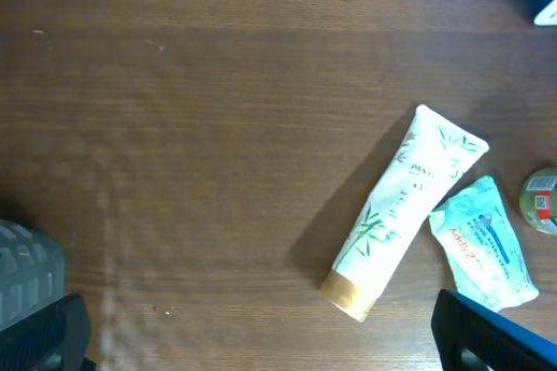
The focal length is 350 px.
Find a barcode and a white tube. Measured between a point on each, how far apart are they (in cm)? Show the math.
Barcode: pixel (543, 183), depth ~ 32.2 cm
White tube: pixel (440, 151), depth ~ 33.0 cm
Offset across the image ~ 9.9 cm
Depth offset = 33.0 - 32.2 = 0.8 cm
Total distance = sqrt(offset across the image**2 + depth offset**2) = sqrt(9.9**2 + 0.8**2) = 9.9 cm
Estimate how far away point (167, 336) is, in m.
0.35
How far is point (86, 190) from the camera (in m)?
0.35
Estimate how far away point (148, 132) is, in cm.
35.4
